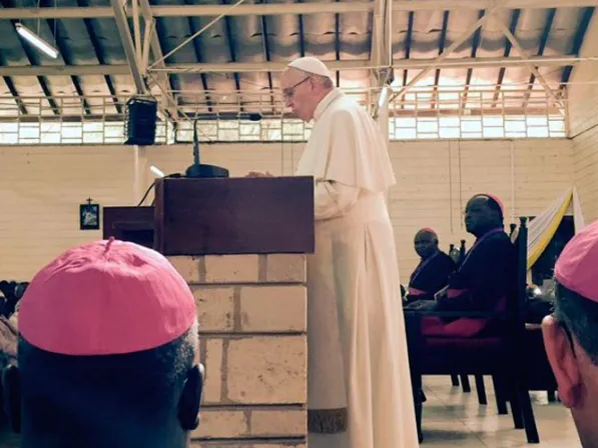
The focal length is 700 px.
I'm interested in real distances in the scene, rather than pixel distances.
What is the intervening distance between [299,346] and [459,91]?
30.1 ft

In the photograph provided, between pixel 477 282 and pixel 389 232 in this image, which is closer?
pixel 389 232

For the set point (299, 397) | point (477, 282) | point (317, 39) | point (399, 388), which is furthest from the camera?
point (317, 39)

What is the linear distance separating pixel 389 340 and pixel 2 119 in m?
10.4

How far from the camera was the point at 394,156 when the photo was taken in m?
10.5

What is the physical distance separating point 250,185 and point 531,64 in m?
8.94

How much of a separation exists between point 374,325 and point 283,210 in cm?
55

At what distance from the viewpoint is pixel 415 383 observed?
329 centimetres

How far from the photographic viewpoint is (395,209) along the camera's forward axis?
33.9 ft

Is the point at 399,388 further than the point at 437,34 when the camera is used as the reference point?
No

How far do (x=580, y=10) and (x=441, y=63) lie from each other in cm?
208

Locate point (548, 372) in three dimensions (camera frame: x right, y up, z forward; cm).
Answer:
(121, -72, 337)

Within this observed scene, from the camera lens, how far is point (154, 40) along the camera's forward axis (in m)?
9.61

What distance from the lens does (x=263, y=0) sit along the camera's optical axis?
949cm

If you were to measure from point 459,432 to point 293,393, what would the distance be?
1877 mm

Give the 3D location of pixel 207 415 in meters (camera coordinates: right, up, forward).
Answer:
(-0.23, -0.49, 1.76)

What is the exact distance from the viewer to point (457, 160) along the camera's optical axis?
10.4 metres

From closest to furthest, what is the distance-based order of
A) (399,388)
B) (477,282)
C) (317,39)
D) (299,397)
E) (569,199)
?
(299,397), (399,388), (477,282), (569,199), (317,39)

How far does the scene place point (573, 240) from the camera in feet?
2.20

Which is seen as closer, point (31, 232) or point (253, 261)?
point (253, 261)

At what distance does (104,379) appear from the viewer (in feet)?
1.95

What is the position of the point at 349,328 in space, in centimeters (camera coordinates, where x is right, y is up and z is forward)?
(15, -31, 205)

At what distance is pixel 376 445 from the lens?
2118 mm
